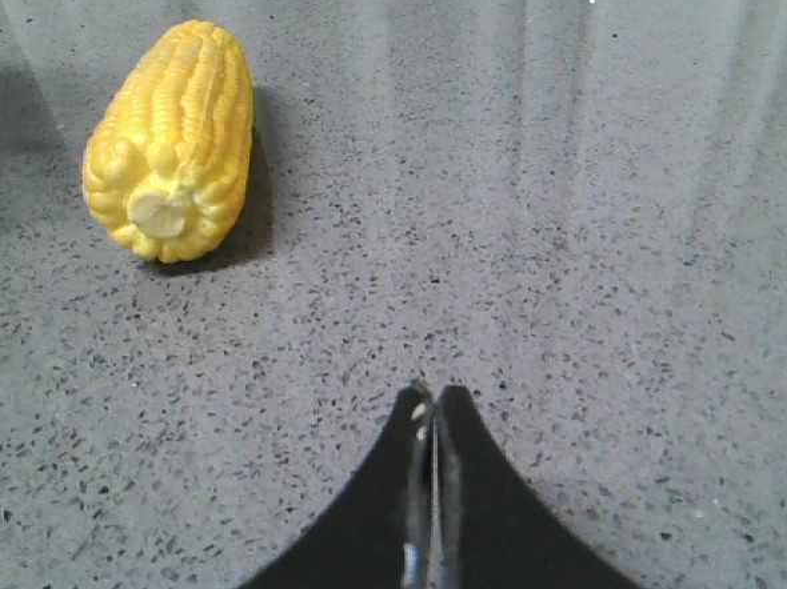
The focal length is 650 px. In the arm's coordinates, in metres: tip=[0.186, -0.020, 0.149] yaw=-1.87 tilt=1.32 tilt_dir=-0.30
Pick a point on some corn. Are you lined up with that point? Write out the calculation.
Corn: pixel (170, 144)
Spot straight below the gripper: (445, 559)
Gap right in the picture ≈ -0.077 m
Gap up in the picture ≈ 0.108 m
Picture right, in the arm's axes = (cos(yaw), sin(yaw)) = (cos(-1.87), sin(-1.87)) = (-0.295, -0.956)
Picture up, in the arm's axes = (-sin(yaw), cos(yaw)) = (0.956, -0.295)
Move = gap right * picture right + gap up * picture up = -0.077 * (-0.295, -0.956) + 0.108 * (0.956, -0.295) = (0.126, 0.042) m
Target = tip + move = (0.186, -0.020) + (0.126, 0.042) = (0.312, 0.022) m
Distance to move = sqrt(0.126^2 + 0.042^2) = 0.133 m
Lined up (within 0.02 m)? 0.133 >= 0.02, so no
